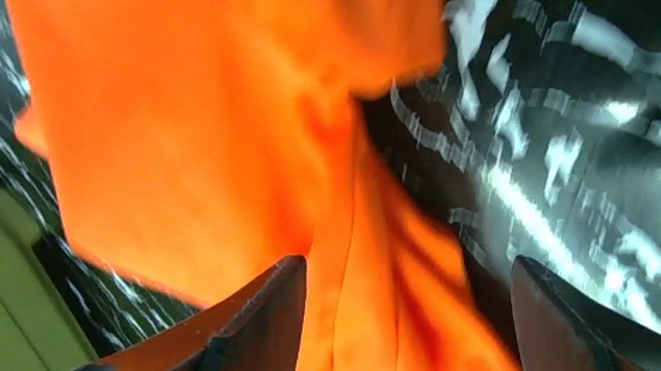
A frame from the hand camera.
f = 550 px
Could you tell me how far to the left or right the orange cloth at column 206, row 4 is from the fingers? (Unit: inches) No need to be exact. 3 inches to the left.
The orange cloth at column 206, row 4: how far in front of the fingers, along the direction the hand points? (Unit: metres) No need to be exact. Around 0.09 metres.
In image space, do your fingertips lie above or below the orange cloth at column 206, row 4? Below.
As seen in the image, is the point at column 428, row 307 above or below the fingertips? Below.
